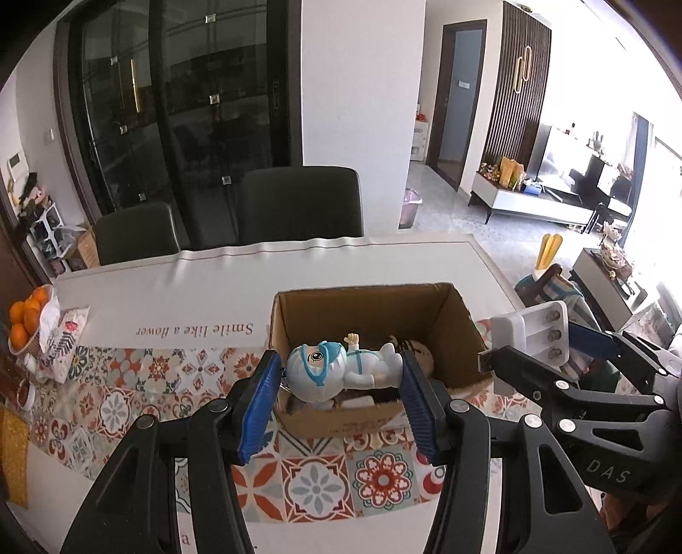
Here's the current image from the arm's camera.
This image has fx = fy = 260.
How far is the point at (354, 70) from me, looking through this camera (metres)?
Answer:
0.92 metres
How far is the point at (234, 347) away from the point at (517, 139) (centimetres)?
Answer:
291 centimetres
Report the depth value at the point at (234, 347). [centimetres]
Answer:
42 centimetres
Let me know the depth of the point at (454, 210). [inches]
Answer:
90 inches
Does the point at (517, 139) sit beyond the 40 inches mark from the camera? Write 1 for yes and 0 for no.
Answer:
1
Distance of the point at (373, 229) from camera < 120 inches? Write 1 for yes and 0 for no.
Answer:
1
